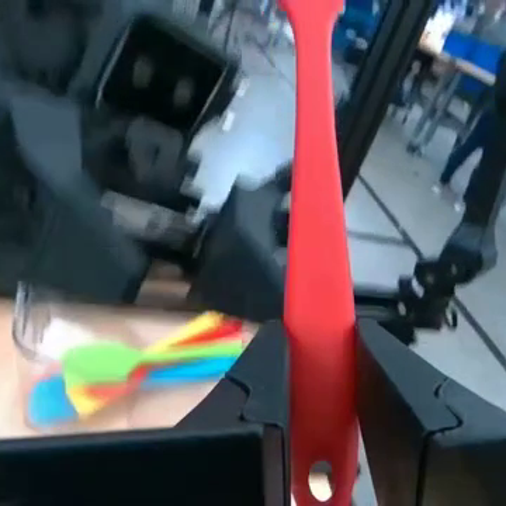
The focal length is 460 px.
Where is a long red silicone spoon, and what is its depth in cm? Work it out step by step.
Location: (321, 288)
Endpoints: (288, 253), (346, 251)
Size in the image = sqrt((346 - 288)^2 + (253 - 251)^2) = 58 px
Actual size: about 1.3 cm
Distance from the camera = focal length * actual size / size in the image = 460 * 1.3 / 58 = 10.3 cm
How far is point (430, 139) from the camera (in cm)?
473.3
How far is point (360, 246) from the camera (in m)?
2.742
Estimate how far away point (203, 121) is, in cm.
19.8
